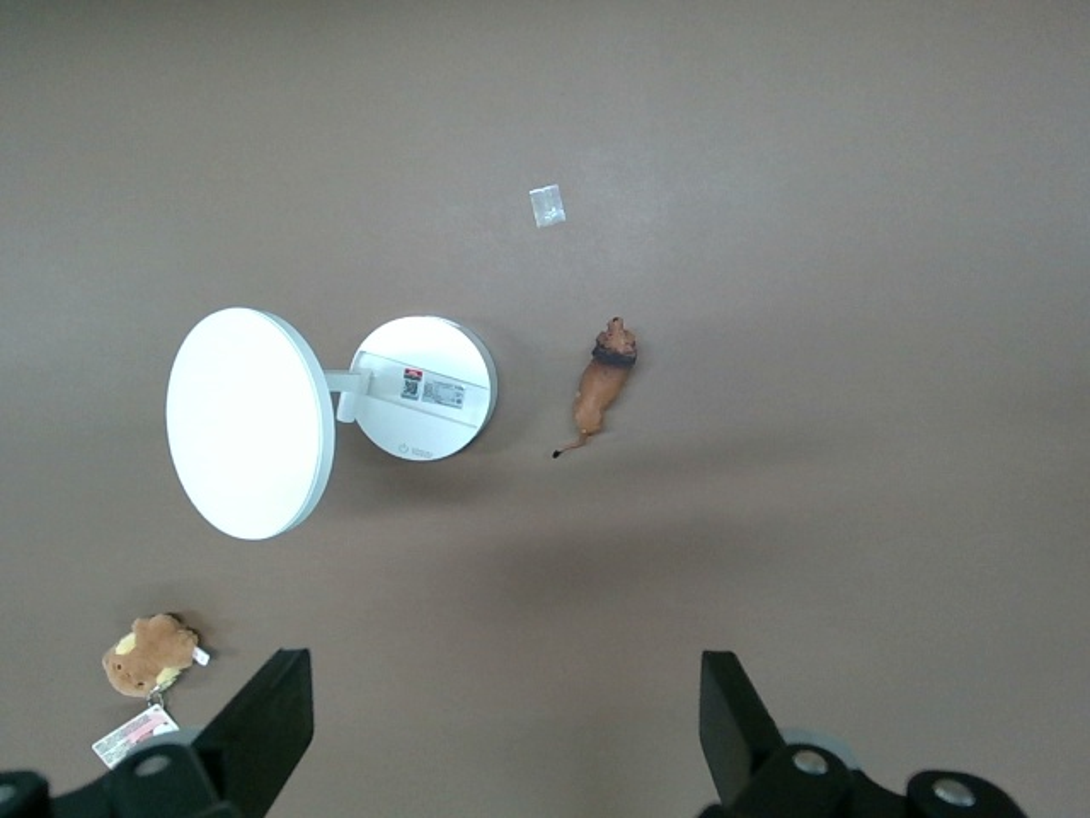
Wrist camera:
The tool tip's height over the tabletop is 0.402 meters.
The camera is 0.554 meters above the tabletop.
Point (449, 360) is 0.031 meters above the tabletop.
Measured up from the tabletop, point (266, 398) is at 0.238 meters.
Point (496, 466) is 0.000 meters above the tabletop.
